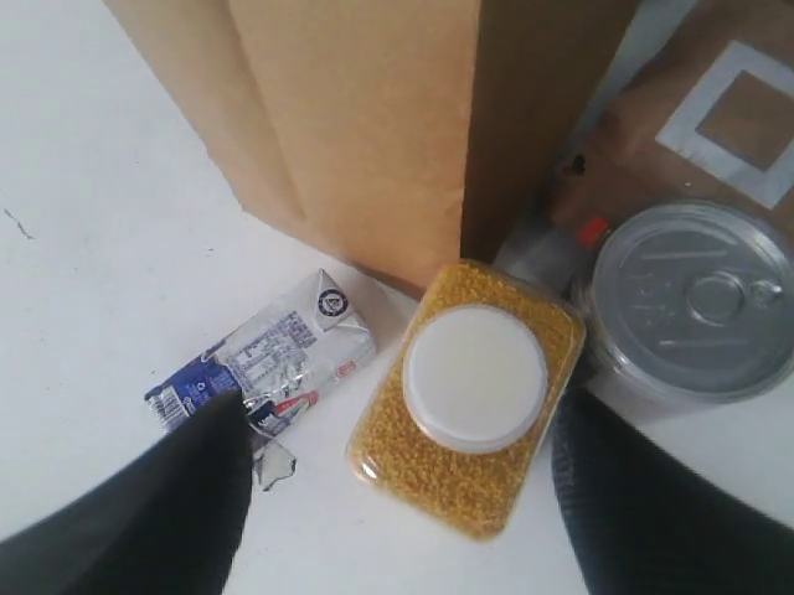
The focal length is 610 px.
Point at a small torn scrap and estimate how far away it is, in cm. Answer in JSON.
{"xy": [274, 460], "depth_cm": 31.9}
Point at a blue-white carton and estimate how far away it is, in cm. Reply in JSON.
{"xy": [267, 360], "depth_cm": 28.6}
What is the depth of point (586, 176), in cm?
33.5
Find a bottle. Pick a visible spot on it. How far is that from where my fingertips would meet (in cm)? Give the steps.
Where the fingertips would meet: pixel (404, 432), depth: about 12.0 cm
Bottle: pixel (468, 397), depth: about 16.8 cm
Forward = object depth - fingertip depth = 16.8 - 12.0 = 4.8 cm
Right of the fingertips: about 1.8 cm
Down from the fingertips: about 0.3 cm
Total distance = sqrt(forward^2 + right^2 + down^2) = sqrt(4.8^2 + 1.8^2 + 0.3^2) = 5.1 cm
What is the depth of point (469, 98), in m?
0.156
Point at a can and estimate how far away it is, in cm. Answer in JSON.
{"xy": [689, 304], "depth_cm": 21.7}
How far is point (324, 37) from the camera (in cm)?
15.8
